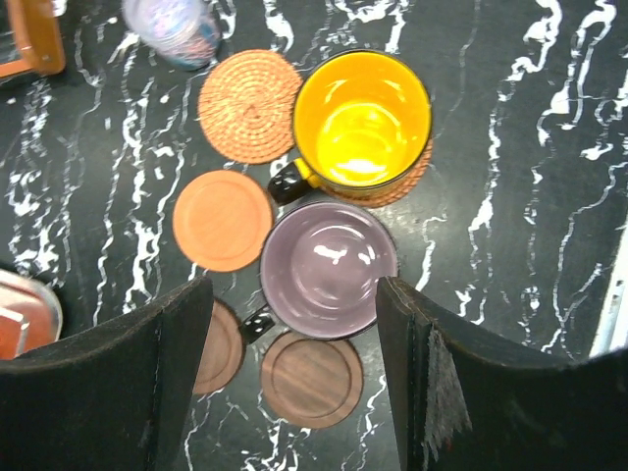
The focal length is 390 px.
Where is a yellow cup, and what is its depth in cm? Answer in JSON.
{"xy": [361, 120], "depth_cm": 31.3}
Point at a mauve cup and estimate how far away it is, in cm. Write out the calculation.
Position in the image: (329, 267)
Endpoints: (295, 329), (357, 207)
Span in pixels = sqrt((357 - 295)**2 + (329 - 207)**2) = 137 px
Real span ~ 8.6 cm
Distance = focal length * real span / span in pixels = 390 * 8.6 / 137 = 24.5 cm
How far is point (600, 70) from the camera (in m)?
0.31
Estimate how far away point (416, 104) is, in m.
0.25
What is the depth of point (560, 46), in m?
0.31
